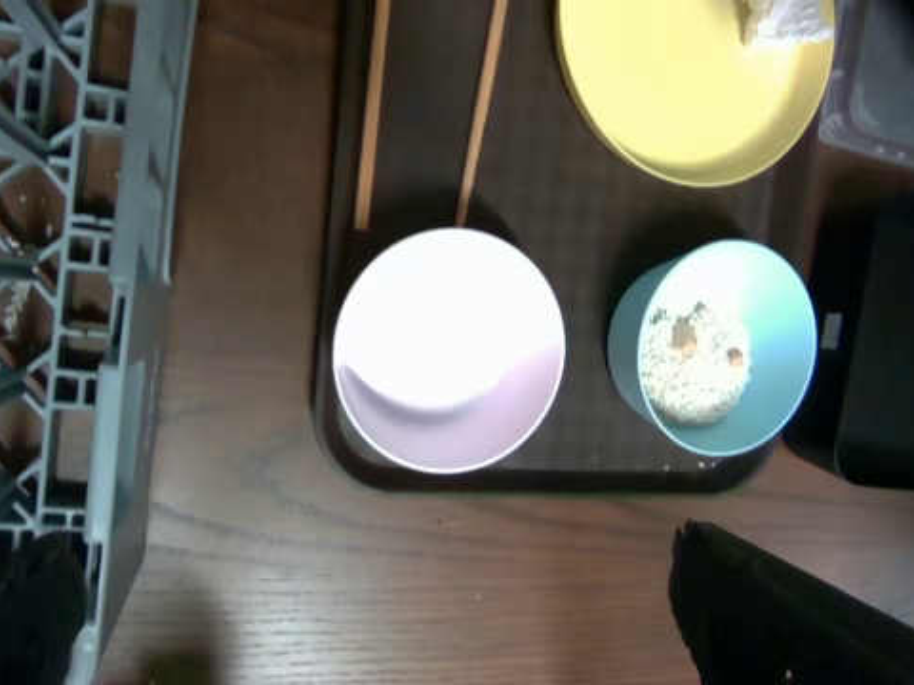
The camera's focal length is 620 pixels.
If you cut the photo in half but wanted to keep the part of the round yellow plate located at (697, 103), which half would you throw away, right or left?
Left
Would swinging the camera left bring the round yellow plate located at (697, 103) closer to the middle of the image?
No
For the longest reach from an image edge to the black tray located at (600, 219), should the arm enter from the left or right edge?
Left
